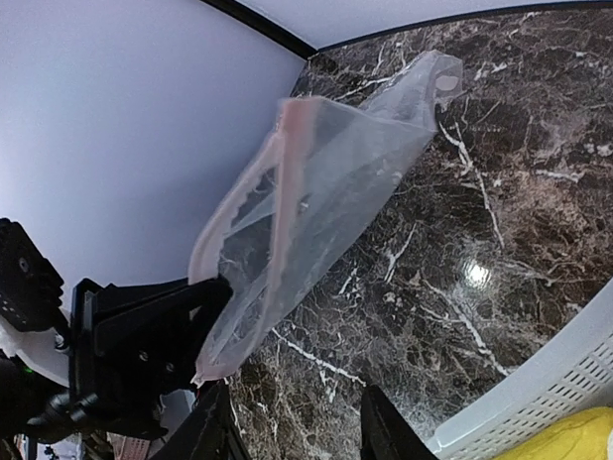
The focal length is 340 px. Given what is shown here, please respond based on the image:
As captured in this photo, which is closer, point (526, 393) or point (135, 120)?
point (526, 393)

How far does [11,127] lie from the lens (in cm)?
50.2

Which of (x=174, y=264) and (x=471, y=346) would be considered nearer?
(x=471, y=346)

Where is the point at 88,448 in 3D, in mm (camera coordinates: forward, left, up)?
(2541, 2266, -2314)

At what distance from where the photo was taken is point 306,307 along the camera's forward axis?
0.455 m

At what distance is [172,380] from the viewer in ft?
0.589

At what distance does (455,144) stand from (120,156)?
2.105 feet

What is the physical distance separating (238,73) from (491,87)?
0.578 m

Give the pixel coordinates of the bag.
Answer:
(313,208)

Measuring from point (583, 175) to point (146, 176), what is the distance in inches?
29.46

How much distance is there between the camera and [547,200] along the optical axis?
0.239m

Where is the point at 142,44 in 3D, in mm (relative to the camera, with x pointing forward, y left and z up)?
(597, 350, 401)

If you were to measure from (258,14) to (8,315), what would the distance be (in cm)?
77.6

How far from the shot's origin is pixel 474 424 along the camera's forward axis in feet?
0.468

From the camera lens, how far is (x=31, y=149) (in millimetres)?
538

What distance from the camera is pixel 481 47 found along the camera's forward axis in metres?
0.332

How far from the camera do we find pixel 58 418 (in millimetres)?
156

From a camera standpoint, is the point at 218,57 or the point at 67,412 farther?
the point at 218,57
